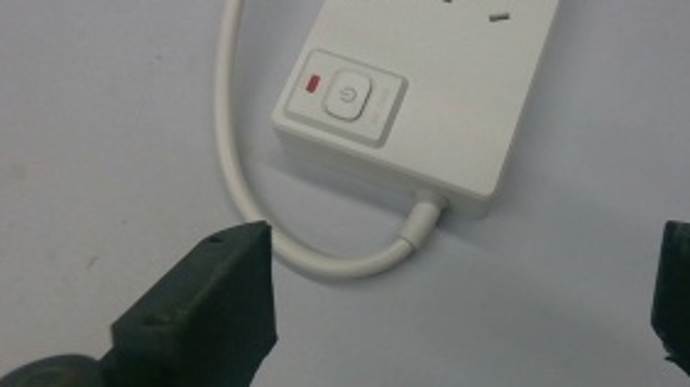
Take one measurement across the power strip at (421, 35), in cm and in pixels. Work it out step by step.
True size ≈ 8.2 cm
Endpoints: (326, 3), (534, 74)
Apparent size = √((534 - 326)² + (74 - 3)²) = 220 px
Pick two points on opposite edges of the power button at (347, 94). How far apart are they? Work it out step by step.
True size ≈ 1.7 cm
Endpoints: (338, 115), (358, 73)
Apparent size = √((358 - 338)² + (115 - 73)²) = 47 px
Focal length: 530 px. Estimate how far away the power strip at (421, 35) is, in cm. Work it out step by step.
Depth = focal length × true size / apparent size = 530 × 8.2 / 220 = 19.8 cm
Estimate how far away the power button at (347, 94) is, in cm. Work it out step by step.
Depth = focal length × true size / apparent size = 530 × 1.7 / 47 = 19.2 cm
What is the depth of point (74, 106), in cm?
21.6
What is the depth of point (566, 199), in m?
0.209
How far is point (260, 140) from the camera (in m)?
0.213
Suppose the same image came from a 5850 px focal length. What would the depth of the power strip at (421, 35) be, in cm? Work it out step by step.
Depth = focal length × true size / apparent size = 5850 × 8.2 / 220 = 218.0 cm
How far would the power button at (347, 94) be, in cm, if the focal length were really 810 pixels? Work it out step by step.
Depth = focal length × true size / apparent size = 810 × 1.7 / 47 = 29.3 cm
